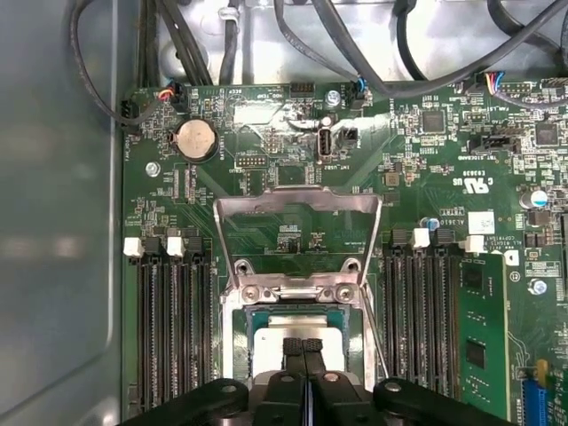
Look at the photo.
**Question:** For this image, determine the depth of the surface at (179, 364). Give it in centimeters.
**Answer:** 17.6 cm.

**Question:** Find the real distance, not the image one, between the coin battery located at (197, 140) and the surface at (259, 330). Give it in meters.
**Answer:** Roughly 0.098 m.

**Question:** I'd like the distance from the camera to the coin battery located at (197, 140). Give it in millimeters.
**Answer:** About 178 mm.

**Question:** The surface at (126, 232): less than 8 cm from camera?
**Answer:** No.

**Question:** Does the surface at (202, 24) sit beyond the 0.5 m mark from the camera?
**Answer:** No.

